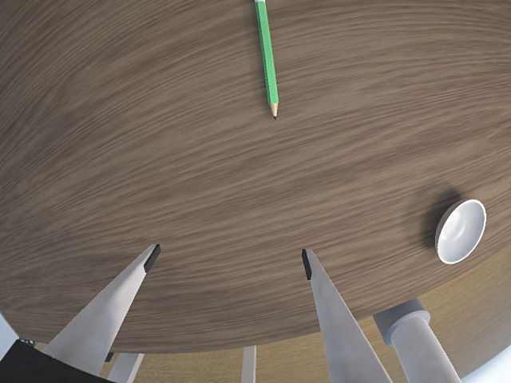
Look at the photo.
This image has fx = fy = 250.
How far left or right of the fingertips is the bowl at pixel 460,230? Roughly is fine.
31 cm right

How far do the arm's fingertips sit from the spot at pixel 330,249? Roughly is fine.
17 cm

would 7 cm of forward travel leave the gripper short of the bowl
yes

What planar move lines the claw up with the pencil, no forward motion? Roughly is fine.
3 cm right, 13 cm up

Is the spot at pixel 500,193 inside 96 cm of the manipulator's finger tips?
yes

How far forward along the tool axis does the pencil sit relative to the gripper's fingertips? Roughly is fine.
11 cm

